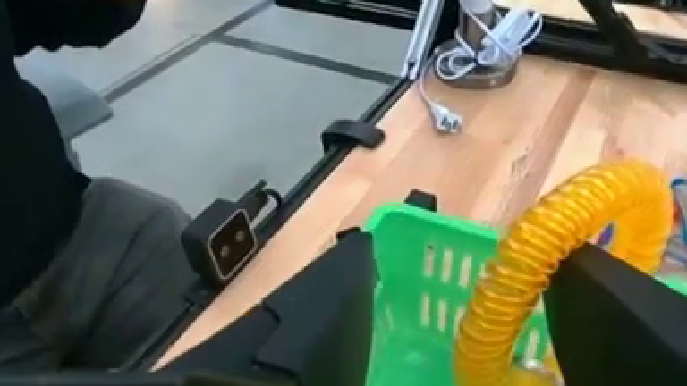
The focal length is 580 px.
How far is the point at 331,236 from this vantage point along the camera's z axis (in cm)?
48.8

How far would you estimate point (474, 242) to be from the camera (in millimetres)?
198

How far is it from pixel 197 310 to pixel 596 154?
0.377 meters

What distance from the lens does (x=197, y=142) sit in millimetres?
2058

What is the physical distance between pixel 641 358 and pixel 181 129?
7.090 feet

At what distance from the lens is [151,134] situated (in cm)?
211.7

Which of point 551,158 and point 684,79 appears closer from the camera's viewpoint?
point 551,158

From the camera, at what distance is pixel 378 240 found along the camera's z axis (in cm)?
20.7

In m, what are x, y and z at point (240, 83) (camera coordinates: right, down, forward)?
(-0.405, -0.442, 2.326)

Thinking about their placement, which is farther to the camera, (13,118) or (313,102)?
(313,102)

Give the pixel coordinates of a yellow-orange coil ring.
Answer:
(521, 267)

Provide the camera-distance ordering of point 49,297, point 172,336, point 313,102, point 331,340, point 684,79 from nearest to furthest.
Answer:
point 331,340 → point 172,336 → point 684,79 → point 49,297 → point 313,102

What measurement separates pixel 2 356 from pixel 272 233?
13.54 inches

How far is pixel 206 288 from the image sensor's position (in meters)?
0.461

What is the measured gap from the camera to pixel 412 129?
1.916 feet

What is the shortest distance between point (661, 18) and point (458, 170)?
0.385m

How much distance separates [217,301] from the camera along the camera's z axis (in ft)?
1.485

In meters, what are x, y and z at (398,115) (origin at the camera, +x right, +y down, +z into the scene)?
(0.059, -0.083, 0.606)
